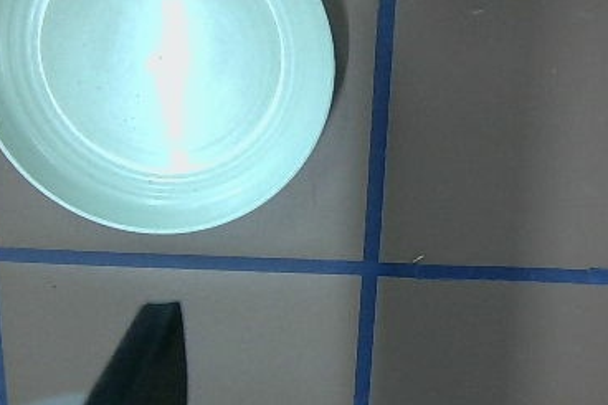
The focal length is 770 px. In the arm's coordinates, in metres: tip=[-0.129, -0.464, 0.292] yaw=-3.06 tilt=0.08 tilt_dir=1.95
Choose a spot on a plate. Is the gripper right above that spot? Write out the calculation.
Plate: pixel (151, 40)
Going straight down, the gripper lands at: (379, 52)
Offset right in the image: about -0.129 m
Offset up in the image: about 0.011 m
Image right, in the arm's axes = (cos(yaw), sin(yaw)) = (cos(-3.06), sin(-3.06)) = (-0.997, -0.082)
Image up, in the arm's axes = (-sin(yaw), cos(yaw)) = (0.082, -0.997)
Move = offset right * image right + offset up * image up = -0.129 * (-0.997, -0.082) + 0.011 * (0.082, -0.997) = (0.130, 0.000) m
Target = tip + move = (-0.129, -0.464) + (0.130, 0.000) = (0.001, -0.464) m
Length of the move = sqrt(0.130^2 + 0.000^2) = 0.130 m
Lined up (within 0.02 m)? 0.130 >= 0.02, so no
